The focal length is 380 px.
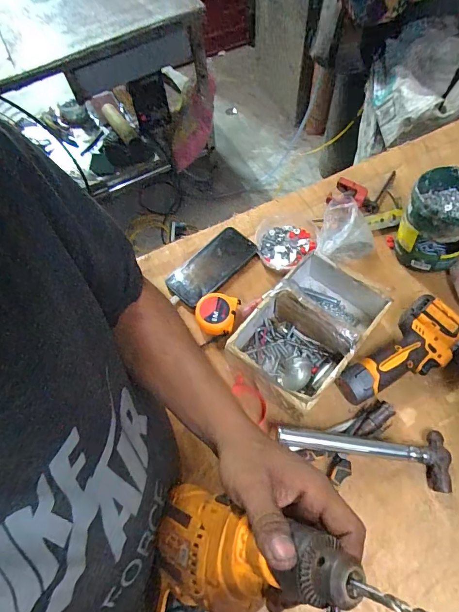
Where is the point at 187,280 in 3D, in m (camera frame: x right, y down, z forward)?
(-0.074, -0.045, 0.659)

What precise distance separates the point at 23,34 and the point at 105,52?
28.6 centimetres

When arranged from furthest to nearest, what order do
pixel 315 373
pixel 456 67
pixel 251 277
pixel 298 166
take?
1. pixel 298 166
2. pixel 456 67
3. pixel 251 277
4. pixel 315 373

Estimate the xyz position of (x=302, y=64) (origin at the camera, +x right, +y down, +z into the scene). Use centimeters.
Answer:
(28.3, -94.1, 147.1)

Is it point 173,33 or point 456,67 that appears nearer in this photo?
point 456,67

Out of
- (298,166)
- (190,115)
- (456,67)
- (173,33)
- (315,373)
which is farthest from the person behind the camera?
(298,166)

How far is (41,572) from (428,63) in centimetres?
129.6

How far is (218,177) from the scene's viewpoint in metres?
1.66

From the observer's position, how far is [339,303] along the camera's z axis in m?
0.63

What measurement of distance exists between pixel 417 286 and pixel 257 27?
63.39 inches

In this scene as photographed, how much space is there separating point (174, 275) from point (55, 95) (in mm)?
1265

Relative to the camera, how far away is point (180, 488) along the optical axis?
1.289 feet

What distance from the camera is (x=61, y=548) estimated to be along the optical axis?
253 mm

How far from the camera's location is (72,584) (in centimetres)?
26.3

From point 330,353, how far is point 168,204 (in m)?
1.42

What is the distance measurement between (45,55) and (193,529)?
129.4 centimetres

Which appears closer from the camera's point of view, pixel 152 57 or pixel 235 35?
pixel 152 57

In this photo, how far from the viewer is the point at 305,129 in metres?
1.64

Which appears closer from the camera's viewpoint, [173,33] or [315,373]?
[315,373]

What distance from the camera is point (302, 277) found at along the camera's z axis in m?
0.66

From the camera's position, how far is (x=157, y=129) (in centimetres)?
150.8

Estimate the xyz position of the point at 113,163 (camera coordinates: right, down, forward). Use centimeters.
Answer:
(-47.8, -58.8, 155.1)

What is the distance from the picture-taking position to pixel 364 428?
53.3 centimetres
